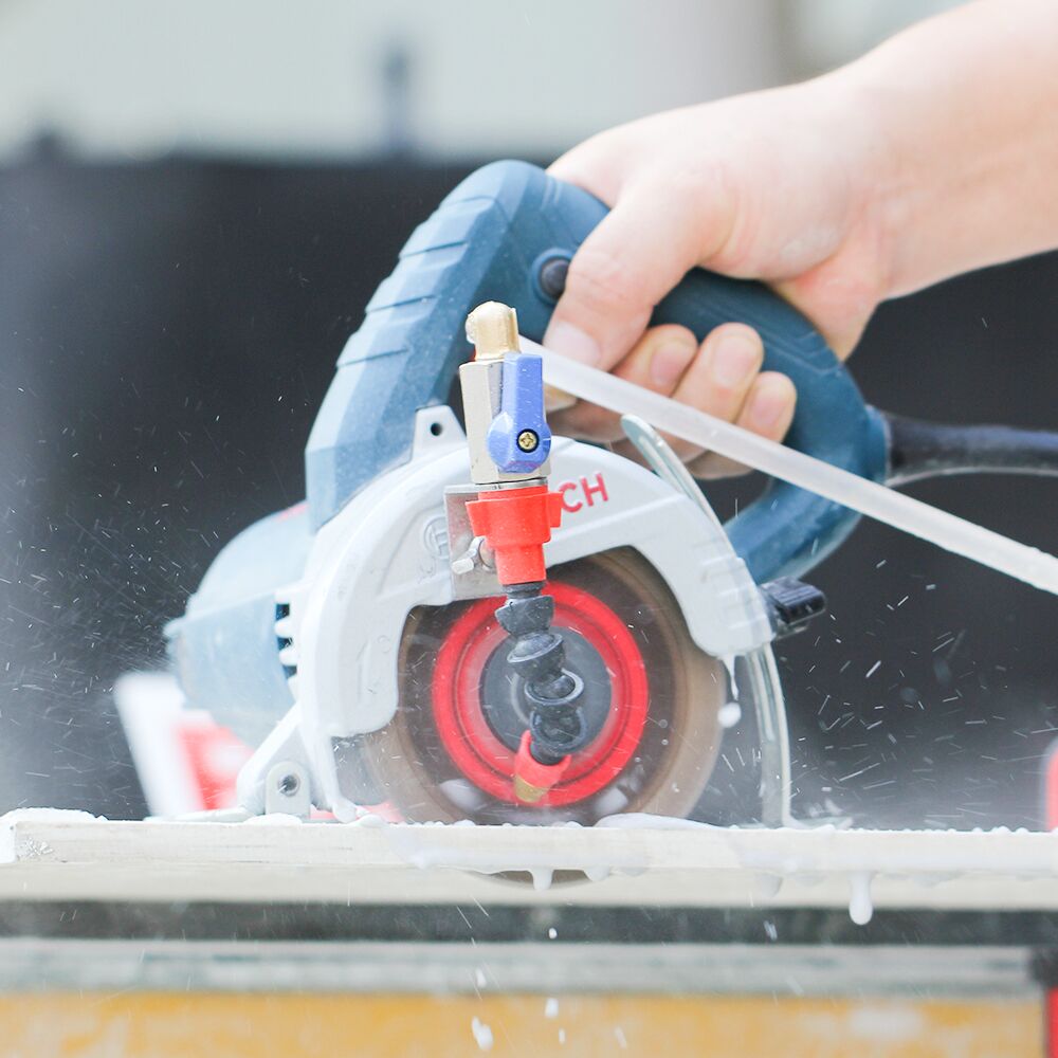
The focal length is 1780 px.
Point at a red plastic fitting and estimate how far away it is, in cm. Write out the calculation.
Pixel: (516, 529)
Endpoints: (512, 489), (523, 583)
Apparent size = sqrt((523 - 512)^2 + (583 - 489)^2) = 95 px
Actual size: about 2.6 cm
Distance = focal length * actual size / apparent size = 1780 * 2.6 / 95 = 48.7 cm
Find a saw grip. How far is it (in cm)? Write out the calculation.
Pixel: (509, 272)
Endpoints: (369, 306), (886, 437)
Apparent size = sqrt((886 - 369)^2 + (437 - 306)^2) = 533 px
Actual size: about 17.0 cm
Distance = focal length * actual size / apparent size = 1780 * 17.0 / 533 = 56.8 cm
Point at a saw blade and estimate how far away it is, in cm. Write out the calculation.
Pixel: (634, 716)
Endpoints: (364, 748), (726, 672)
Apparent size = sqrt((726 - 364)^2 + (748 - 672)^2) = 370 px
Actual size: about 11.1 cm
Distance = focal length * actual size / apparent size = 1780 * 11.1 / 370 = 53.4 cm
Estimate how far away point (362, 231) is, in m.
0.710
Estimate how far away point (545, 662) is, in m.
0.505
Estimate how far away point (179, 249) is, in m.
0.701
